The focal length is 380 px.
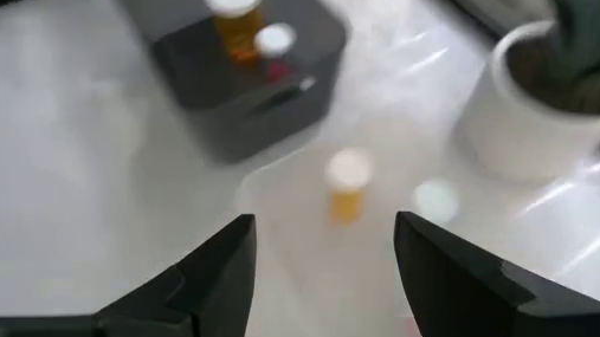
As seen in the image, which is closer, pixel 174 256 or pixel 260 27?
pixel 174 256

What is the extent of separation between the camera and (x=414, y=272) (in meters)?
0.093

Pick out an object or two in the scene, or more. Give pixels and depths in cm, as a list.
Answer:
- amber bottle (236, 15): 31.4 cm

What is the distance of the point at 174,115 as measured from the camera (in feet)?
1.135

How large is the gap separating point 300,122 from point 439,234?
0.231 metres

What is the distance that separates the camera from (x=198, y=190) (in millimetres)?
307

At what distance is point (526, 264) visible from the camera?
26.6 cm

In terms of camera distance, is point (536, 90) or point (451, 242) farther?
point (536, 90)

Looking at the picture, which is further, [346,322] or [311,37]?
[311,37]

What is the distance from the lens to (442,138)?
321mm

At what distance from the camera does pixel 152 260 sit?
0.280m

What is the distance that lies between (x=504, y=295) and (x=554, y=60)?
0.240m

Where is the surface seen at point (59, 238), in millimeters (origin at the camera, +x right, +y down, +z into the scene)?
(-183, 53, 292)

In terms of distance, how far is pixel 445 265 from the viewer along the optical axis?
7.8 cm

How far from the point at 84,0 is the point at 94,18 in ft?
0.125

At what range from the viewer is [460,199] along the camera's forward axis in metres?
0.293

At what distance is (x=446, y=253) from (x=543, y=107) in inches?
8.50

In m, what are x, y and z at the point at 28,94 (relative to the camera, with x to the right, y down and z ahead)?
(-0.261, -0.072, 0.368)
